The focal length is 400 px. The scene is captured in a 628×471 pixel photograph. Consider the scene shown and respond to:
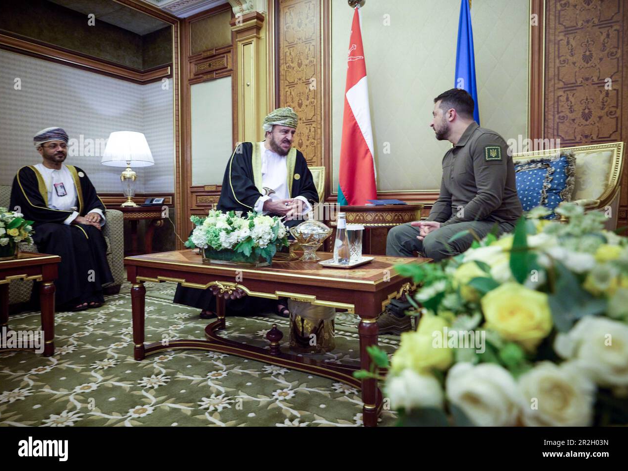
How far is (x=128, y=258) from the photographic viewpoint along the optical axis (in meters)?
2.48

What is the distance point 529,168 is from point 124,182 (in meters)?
5.84

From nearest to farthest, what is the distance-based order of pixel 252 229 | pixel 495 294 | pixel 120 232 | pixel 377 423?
pixel 495 294
pixel 377 423
pixel 252 229
pixel 120 232

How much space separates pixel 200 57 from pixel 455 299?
6.31m

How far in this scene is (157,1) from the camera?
5.71 m

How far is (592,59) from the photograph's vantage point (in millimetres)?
3411

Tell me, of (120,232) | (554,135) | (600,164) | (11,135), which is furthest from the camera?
(11,135)

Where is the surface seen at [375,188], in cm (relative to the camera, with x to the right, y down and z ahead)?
(65, -50, 430)

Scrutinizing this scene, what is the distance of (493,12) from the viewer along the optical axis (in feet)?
12.6

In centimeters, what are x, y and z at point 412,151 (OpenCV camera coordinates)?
(106, -91, 436)

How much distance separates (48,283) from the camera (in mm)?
2506

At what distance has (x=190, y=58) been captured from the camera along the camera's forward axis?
604 centimetres

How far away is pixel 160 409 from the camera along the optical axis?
178 cm

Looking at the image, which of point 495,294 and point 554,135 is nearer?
point 495,294

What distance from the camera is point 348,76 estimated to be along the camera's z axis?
14.3ft

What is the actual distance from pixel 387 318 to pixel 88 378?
1914 mm

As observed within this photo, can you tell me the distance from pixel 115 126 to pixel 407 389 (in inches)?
279

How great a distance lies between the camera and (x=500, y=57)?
12.6 ft

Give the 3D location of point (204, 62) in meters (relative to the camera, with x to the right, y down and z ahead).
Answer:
(-1.59, -2.53, 5.89)

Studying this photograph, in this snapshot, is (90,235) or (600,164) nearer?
(600,164)

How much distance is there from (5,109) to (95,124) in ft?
3.78

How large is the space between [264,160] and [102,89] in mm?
4281

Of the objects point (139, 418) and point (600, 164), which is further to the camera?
point (600, 164)
